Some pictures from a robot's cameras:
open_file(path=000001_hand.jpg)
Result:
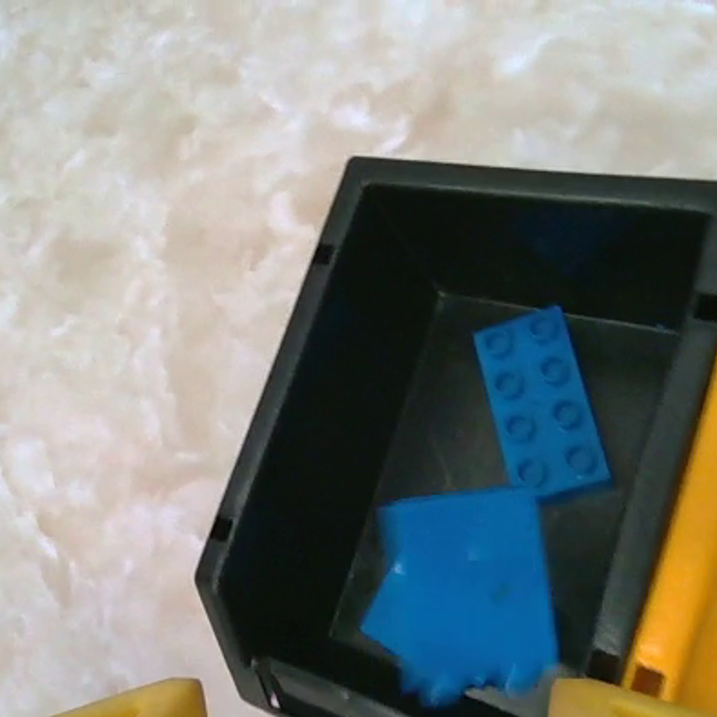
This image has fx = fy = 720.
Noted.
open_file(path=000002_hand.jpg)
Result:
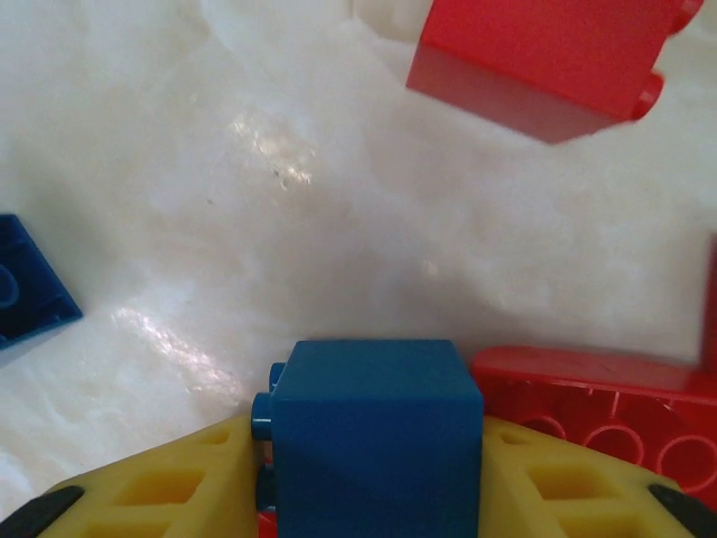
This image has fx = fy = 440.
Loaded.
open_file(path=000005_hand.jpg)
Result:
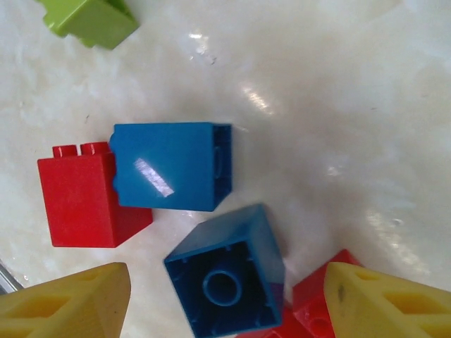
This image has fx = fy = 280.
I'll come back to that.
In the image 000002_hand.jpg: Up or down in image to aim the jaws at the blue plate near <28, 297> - Up.
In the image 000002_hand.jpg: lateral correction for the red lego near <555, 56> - Right by 0.03 metres.
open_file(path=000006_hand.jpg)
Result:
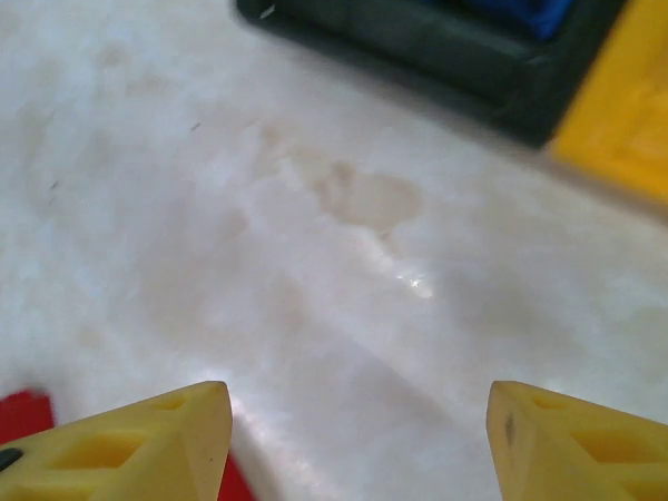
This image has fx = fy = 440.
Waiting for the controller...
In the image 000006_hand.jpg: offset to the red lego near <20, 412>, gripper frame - Left by 0.14 metres / down by 0.07 metres / forward by 0.07 metres.
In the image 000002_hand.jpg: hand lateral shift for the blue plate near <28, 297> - Left by 0.08 metres.
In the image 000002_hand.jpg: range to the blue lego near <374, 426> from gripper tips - 0.02 metres.
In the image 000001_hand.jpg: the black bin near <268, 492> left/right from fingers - Left by 0.03 metres.
